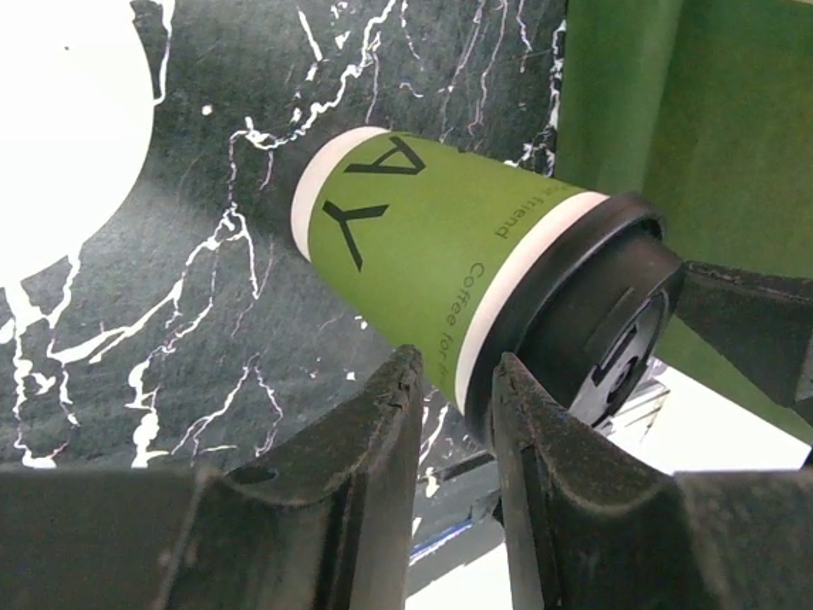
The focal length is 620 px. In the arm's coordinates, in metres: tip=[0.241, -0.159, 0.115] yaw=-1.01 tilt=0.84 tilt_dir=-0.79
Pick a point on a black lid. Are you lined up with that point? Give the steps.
Black lid: at (583, 319)
Spot straight below the gripper: (228, 197)
Gap right in the picture ≈ 0.028 m
Gap up in the picture ≈ 0.004 m
Picture right, in the arm's axes = (cos(yaw), sin(yaw)) = (cos(-1.01), sin(-1.01)) = (0.532, -0.847)
Picture up, in the arm's axes = (-sin(yaw), cos(yaw)) = (0.847, 0.532)
Move = gap right × picture right + gap up × picture up = 0.028 × (0.532, -0.847) + 0.004 × (0.847, 0.532) = (0.018, -0.022) m
Goal = tip + move = (0.241, -0.159) + (0.018, -0.022) = (0.259, -0.181) m
Length of the move = √(0.018² + (-0.022)²) = 0.028 m
Lined up (within 0.02 m)? 0.028 ≥ 0.02, so no
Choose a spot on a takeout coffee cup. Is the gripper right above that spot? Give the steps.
Takeout coffee cup: at (486, 260)
Spot straight below the gripper: (228, 197)
Gap right in the picture ≈ 0.024 m
Gap up in the picture ≈ 0.008 m (measured parallel to the ground, though from here the point appears below the landing spot)
Picture right, in the arm's axes = (cos(yaw), sin(yaw)) = (cos(-1.01), sin(-1.01)) = (0.532, -0.847)
Picture up, in the arm's axes = (-sin(yaw), cos(yaw)) = (0.847, 0.532)
Move = gap right × picture right + gap up × picture up = 0.024 × (0.532, -0.847) + 0.008 × (0.847, 0.532) = (0.020, -0.016) m
Goal = tip + move = (0.241, -0.159) + (0.020, -0.016) = (0.261, -0.175) m
Length of the move = √(0.020² + (-0.016)²) = 0.026 m
Lined up (within 0.02 m)? 0.026 ≥ 0.02, so no
